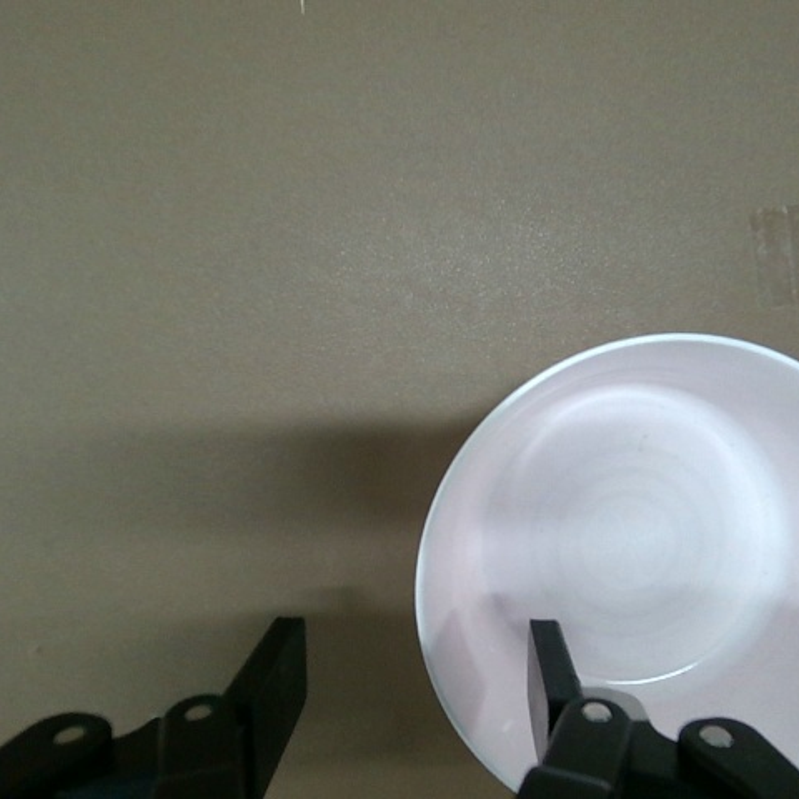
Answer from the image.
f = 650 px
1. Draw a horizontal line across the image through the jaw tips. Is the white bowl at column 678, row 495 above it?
Yes.
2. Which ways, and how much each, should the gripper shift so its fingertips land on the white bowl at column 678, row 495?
Right: 8 centimetres, up: 3 centimetres, forward: 3 centimetres.
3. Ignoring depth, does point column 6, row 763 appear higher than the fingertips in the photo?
No.
